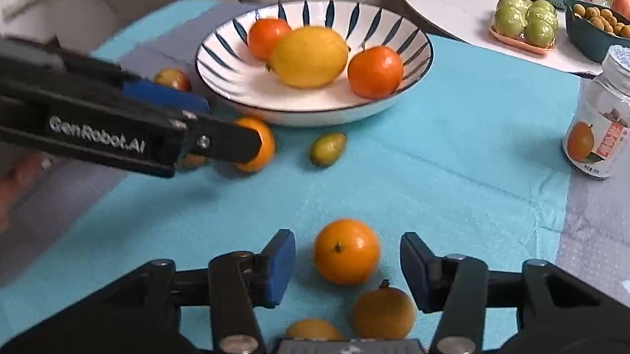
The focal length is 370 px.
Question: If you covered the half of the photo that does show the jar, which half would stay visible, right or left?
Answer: Left

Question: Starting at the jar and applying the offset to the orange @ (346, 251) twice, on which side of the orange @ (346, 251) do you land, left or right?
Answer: Left

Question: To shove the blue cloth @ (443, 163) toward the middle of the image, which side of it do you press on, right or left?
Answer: Right

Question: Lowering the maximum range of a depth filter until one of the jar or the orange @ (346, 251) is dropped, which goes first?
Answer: The jar

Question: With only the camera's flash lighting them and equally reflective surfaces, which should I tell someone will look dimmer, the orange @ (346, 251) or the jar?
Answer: The jar

